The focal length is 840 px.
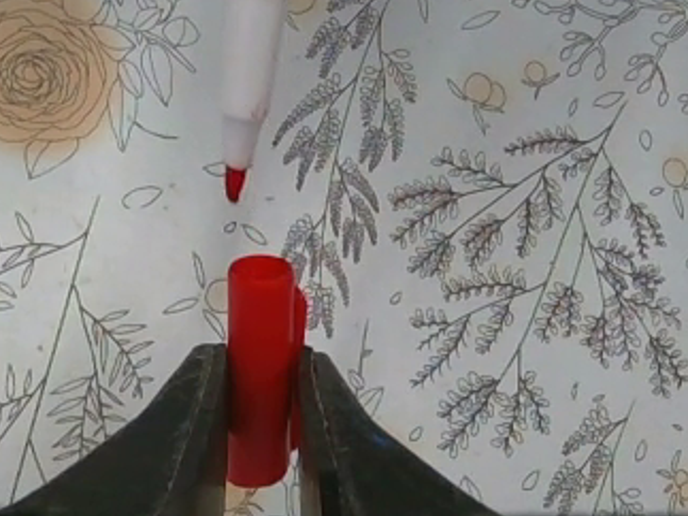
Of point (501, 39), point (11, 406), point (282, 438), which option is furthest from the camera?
point (501, 39)

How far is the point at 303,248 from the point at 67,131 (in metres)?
0.070

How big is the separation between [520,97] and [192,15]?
0.330ft

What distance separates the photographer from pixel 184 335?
21.5 centimetres

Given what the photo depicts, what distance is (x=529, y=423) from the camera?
0.242m

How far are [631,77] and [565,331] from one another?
0.277ft

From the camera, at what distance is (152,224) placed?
21.7 centimetres

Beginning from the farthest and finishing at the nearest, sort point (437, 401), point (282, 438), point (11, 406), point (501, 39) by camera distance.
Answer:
1. point (501, 39)
2. point (437, 401)
3. point (11, 406)
4. point (282, 438)

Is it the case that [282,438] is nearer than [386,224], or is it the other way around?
[282,438]

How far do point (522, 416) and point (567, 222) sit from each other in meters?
0.059

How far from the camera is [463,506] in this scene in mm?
82

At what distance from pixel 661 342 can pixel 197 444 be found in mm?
197

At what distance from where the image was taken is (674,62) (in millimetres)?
276

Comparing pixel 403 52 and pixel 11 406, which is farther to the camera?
pixel 403 52

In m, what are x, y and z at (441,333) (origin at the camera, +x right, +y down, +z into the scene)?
(0.027, 0.021, 0.238)

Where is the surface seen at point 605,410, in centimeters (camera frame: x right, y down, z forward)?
(7.6, 4.4, 25.0)

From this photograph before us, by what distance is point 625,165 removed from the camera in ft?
0.868

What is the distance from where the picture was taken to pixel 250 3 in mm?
111

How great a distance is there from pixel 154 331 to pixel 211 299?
0.057 ft

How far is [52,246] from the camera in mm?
208

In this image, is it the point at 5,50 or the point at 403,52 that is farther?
the point at 403,52

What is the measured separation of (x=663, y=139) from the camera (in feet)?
0.888

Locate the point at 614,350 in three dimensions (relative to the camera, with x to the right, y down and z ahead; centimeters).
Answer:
(7.9, 2.7, 25.4)
